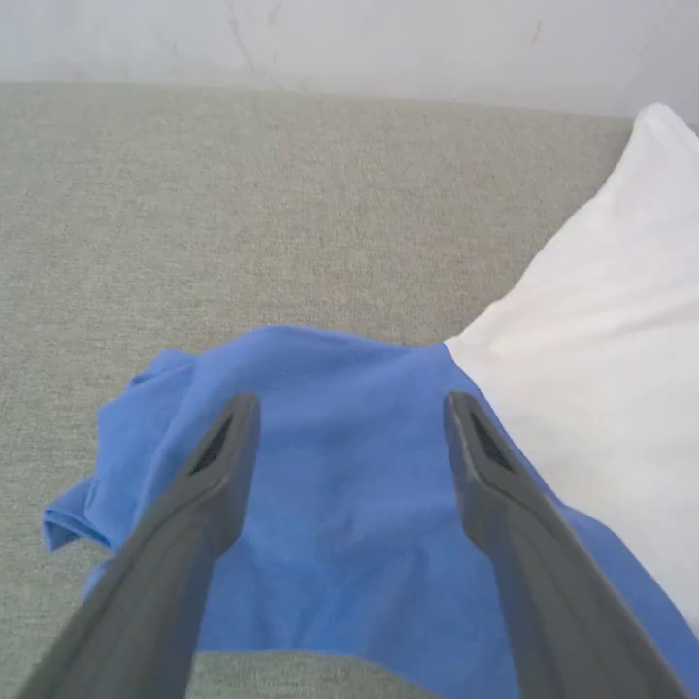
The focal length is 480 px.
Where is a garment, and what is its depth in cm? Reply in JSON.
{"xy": [353, 576], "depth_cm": 16.5}
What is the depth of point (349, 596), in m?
0.16
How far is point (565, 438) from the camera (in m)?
0.20
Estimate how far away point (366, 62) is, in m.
0.45
